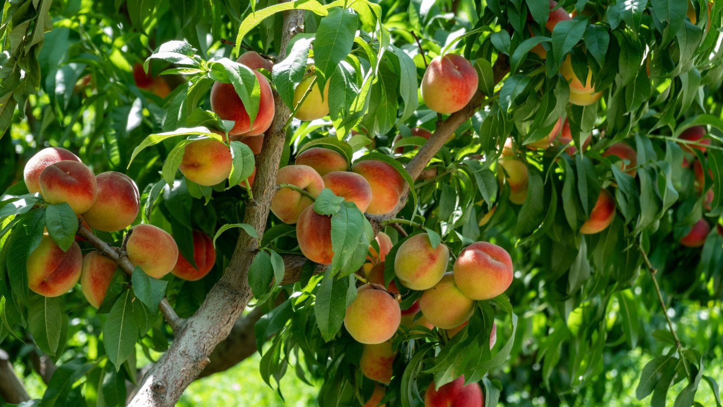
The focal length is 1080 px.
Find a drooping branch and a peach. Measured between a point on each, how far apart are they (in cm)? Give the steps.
Drooping branch: pixel (129, 270), depth: about 124.3 cm
Peach: pixel (238, 110), depth: about 122.6 cm
Offset in the image plane: about 22.3 cm
Depth offset = 124.3 - 122.6 = 1.7 cm
Distance = sqrt(offset in the image plane^2 + depth offset^2) = sqrt(22.3^2 + 1.7^2) = 22.4 cm
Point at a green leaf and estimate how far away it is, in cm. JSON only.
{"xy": [120, 330], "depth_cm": 123.9}
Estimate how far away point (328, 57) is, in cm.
112.3
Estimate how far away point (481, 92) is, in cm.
150.8
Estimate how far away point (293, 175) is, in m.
1.301
